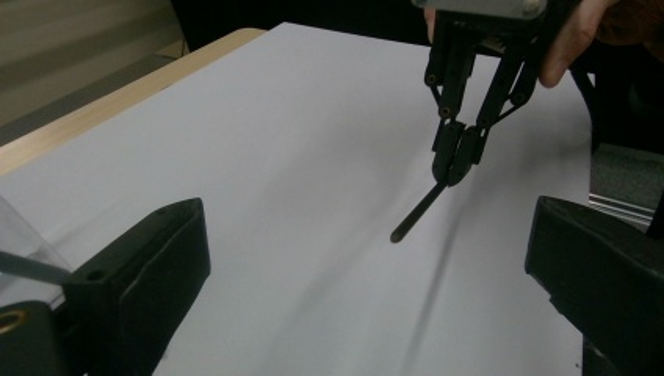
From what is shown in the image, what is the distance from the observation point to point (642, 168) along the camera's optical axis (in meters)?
1.25

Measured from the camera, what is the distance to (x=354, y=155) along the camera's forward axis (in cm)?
34.1

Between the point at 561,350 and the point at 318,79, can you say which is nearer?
the point at 561,350

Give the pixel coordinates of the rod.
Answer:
(418, 212)

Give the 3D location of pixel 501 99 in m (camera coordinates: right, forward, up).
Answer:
(0.101, 0.202, 0.053)

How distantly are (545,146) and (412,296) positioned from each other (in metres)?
0.23

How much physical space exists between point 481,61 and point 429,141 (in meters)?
0.21

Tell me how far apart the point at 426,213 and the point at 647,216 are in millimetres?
1235

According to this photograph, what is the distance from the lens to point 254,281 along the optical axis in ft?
0.79

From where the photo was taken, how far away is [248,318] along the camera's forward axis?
0.22 meters

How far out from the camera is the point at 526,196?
29.5 centimetres

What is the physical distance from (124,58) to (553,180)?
1729 millimetres

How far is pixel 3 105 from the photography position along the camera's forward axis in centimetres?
116.1

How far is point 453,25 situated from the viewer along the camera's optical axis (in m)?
0.20

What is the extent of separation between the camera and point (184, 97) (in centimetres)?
43.4

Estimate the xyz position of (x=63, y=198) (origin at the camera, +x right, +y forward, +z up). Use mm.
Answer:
(-245, 306, -9)

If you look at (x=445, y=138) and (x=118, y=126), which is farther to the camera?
(x=118, y=126)

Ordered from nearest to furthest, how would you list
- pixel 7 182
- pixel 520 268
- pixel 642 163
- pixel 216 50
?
pixel 520 268
pixel 7 182
pixel 216 50
pixel 642 163
